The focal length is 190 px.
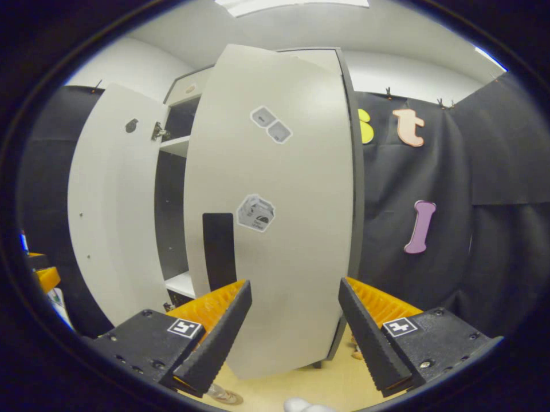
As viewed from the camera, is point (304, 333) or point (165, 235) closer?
point (304, 333)

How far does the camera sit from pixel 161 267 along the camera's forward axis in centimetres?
42.8

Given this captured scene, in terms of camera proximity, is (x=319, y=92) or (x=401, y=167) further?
(x=401, y=167)

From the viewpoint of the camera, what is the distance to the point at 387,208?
723 mm

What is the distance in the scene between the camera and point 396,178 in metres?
0.710

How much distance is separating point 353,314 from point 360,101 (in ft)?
3.631

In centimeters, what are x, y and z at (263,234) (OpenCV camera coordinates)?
(-1.9, 5.2, 28.6)

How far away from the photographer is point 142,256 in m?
0.366

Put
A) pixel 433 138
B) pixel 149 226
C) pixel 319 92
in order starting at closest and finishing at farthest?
pixel 319 92, pixel 149 226, pixel 433 138

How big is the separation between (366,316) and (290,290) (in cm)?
23.1

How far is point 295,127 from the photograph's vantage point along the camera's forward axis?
10.93 inches

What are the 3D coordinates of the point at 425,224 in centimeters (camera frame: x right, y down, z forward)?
(70.9, 9.6, 64.0)

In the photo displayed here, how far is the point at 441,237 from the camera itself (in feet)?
1.956

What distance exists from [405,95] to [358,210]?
107.0 centimetres

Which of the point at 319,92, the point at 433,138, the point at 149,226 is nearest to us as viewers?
the point at 319,92

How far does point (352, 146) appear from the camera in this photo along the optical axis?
281mm

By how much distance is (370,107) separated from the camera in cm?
76.3

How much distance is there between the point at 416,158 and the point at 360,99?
48.6 centimetres

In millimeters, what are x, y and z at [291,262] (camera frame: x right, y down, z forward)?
(27, 105, 284)

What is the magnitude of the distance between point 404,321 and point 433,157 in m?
0.993

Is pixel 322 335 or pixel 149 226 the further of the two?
pixel 149 226

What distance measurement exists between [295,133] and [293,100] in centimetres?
8.1

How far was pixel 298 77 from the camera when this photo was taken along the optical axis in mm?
274
